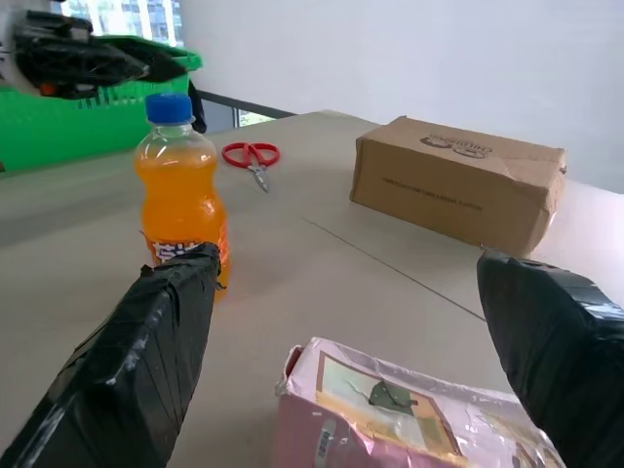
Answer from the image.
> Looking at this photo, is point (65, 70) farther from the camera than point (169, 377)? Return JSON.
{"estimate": true}
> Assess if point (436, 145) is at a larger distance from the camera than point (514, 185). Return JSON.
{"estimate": true}
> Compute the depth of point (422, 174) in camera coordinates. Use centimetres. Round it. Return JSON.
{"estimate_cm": 43}
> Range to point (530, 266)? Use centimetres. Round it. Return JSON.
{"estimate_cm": 8}
